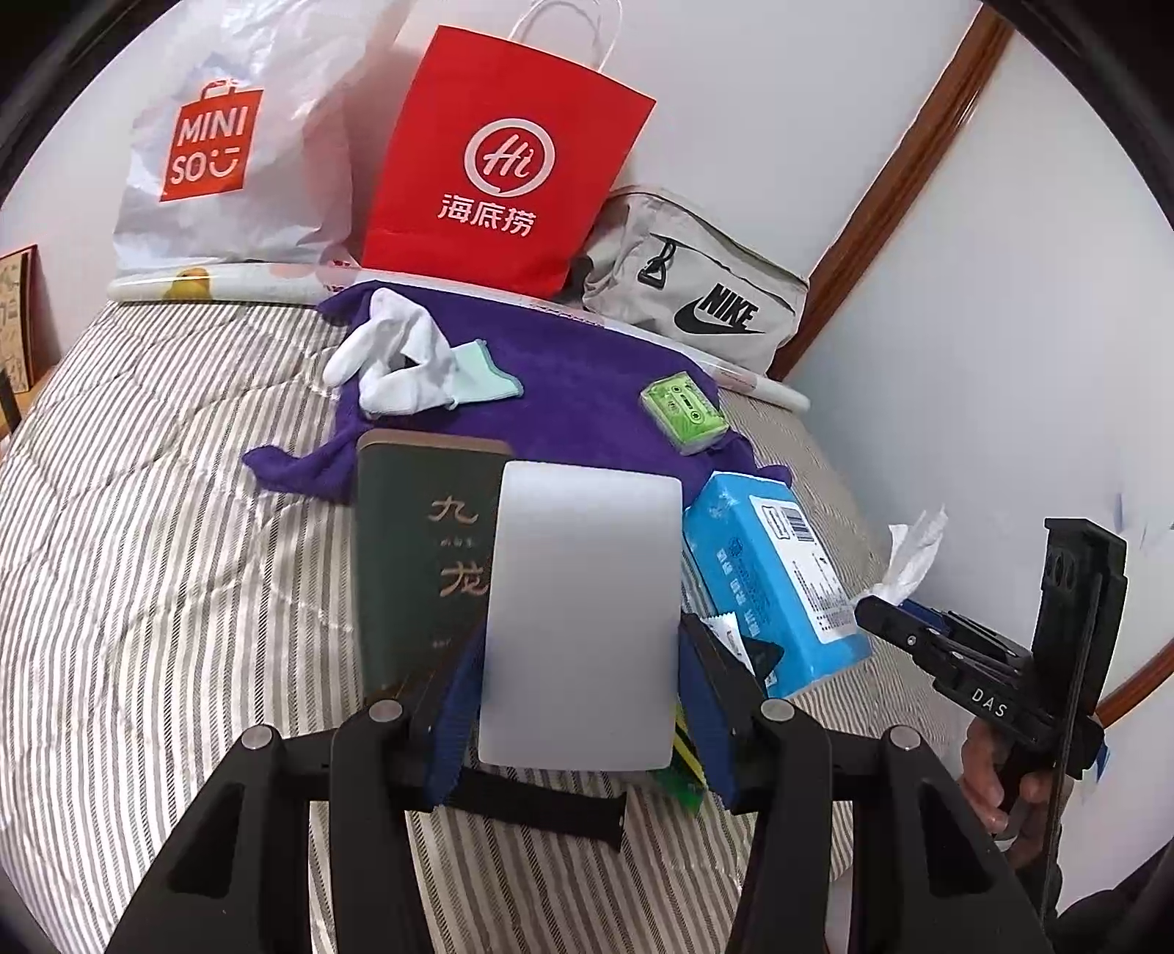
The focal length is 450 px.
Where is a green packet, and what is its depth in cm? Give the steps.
Pixel: (679, 405)
Endpoints: (657, 381), (711, 446)
Apparent size = √((711 − 657)² + (446 − 381)²) = 85 px
Real size ≈ 7.8 cm
Depth = focal length × real size / apparent size = 450 × 7.8 / 85 = 41.3 cm
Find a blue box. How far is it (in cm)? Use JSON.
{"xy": [764, 564], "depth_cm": 26.3}
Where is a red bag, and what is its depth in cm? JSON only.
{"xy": [491, 197], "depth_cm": 35.4}
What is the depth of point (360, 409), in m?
0.23
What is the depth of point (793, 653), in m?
0.23
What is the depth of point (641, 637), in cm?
10.9
